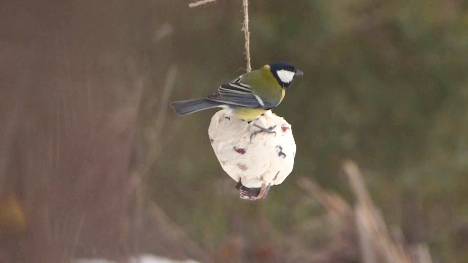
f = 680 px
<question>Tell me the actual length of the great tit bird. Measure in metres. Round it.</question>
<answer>0.13 m.</answer>
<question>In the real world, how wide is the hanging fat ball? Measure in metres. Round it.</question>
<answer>0.09 m.</answer>
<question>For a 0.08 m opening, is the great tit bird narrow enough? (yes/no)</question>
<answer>Yes.</answer>
